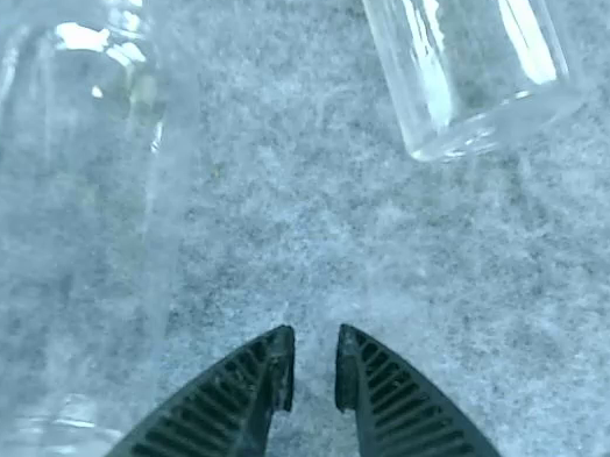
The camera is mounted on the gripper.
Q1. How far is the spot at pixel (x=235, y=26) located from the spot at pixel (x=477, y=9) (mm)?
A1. It's about 69 mm.

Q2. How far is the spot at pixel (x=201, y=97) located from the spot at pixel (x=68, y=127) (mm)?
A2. It's about 35 mm.

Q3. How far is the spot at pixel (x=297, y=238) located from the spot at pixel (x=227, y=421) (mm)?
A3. It's about 56 mm.

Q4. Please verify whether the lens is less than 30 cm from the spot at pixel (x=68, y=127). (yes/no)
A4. Yes.

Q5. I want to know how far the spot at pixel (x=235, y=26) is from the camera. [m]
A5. 0.15 m or so.

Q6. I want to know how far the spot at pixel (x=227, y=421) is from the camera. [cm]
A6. Somewhere near 9 cm.

